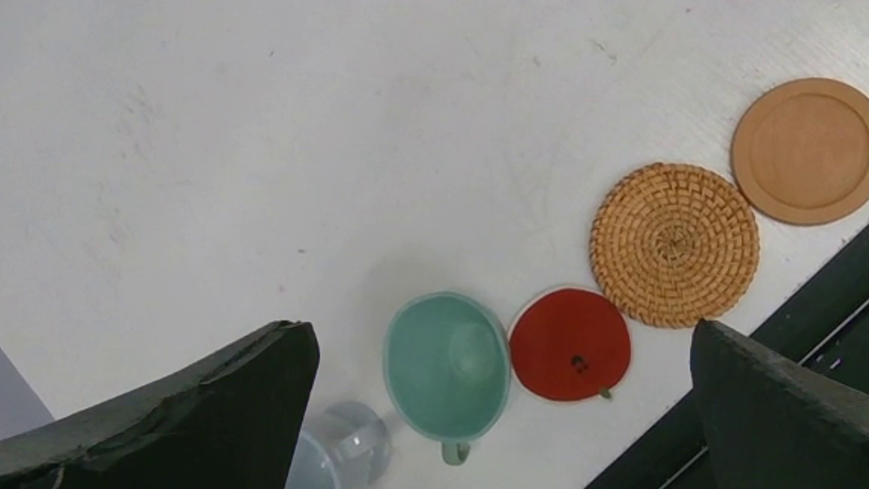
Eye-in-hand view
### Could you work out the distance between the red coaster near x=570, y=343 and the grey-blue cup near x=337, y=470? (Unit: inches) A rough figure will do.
7 inches.

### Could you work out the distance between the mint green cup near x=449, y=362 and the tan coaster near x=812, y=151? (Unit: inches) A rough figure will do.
11 inches.

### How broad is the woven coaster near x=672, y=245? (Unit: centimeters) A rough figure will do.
11 centimeters.

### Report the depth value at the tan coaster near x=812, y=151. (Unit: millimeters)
401 millimeters.

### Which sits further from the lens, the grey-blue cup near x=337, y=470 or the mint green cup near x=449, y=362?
The mint green cup.

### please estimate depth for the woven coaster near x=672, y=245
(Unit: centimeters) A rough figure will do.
43 centimeters.

